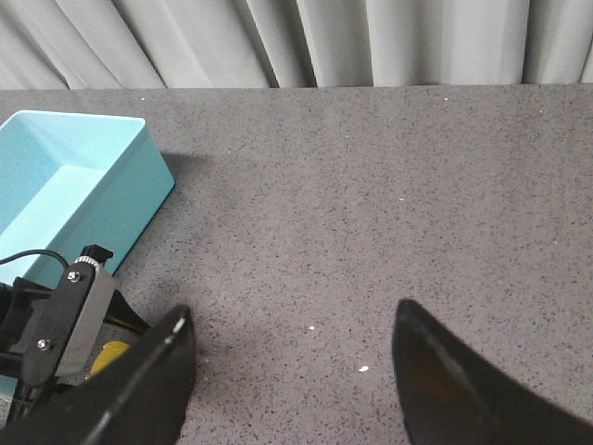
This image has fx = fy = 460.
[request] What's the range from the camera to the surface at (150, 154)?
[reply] 55 centimeters
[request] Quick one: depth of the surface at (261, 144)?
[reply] 61 centimeters
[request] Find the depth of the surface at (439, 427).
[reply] 8 centimeters
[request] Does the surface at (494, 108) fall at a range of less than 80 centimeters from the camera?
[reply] Yes
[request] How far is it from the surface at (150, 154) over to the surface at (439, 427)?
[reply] 51 centimeters
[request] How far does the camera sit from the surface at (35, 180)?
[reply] 67 centimeters
